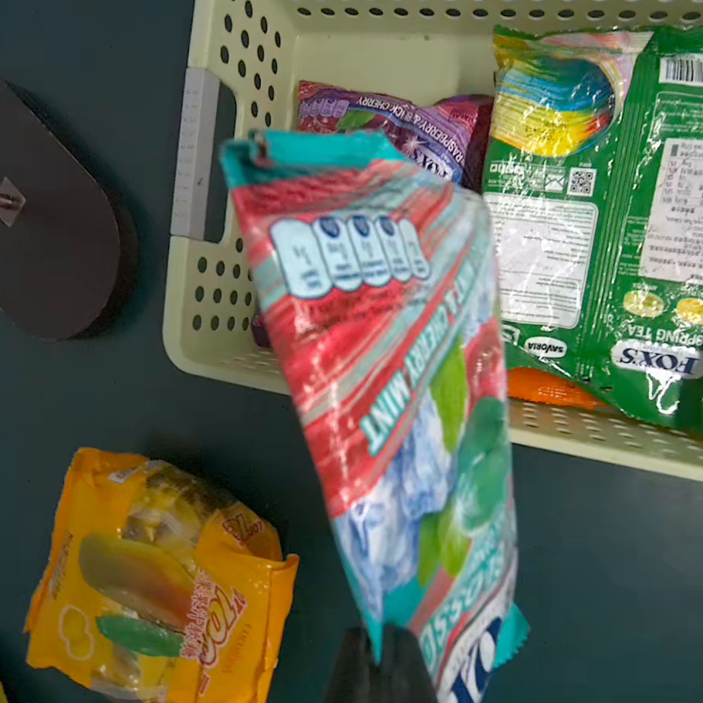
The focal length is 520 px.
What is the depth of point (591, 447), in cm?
21.3
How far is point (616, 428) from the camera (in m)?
0.246
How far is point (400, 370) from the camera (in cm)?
9.2
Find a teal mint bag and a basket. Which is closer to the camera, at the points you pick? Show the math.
Teal mint bag: pixel (371, 365), depth ~ 8.5 cm
Basket: pixel (652, 461), depth ~ 20.9 cm
Compare the depths: 8.5 < 20.9
Closer to the camera: teal mint bag
